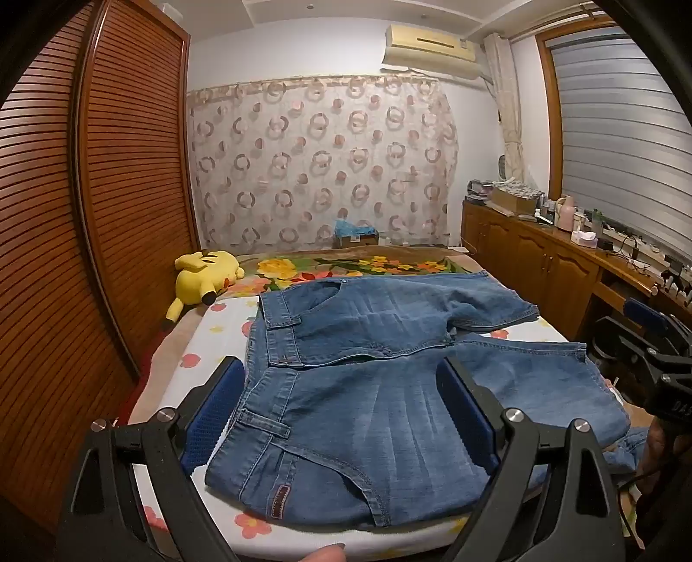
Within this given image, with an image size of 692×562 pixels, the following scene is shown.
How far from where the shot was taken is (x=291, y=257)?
4.980ft

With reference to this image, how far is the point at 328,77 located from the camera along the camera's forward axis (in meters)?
1.696

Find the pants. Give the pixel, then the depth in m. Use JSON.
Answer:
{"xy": [368, 346], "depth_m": 0.373}

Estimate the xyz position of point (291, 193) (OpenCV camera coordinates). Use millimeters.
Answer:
(-394, -828, 2120)

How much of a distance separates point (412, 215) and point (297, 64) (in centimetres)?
170.7

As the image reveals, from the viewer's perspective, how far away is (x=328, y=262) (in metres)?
1.473

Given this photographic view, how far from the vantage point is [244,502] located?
179mm

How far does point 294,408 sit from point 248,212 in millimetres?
2179

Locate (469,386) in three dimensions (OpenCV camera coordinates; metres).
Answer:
(0.047, 0.034, 0.084)

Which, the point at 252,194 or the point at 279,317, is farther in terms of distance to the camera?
the point at 252,194

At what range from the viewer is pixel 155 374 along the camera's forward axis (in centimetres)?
63.2

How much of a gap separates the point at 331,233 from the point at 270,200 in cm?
60.2

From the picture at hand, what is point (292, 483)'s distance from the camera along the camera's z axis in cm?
20.2

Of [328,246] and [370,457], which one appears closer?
[370,457]

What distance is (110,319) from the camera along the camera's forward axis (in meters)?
0.617

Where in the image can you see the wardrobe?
[87, 216]

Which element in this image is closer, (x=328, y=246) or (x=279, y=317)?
(x=279, y=317)

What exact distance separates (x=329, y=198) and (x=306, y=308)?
189.0 centimetres

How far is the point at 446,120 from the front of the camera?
187.3cm
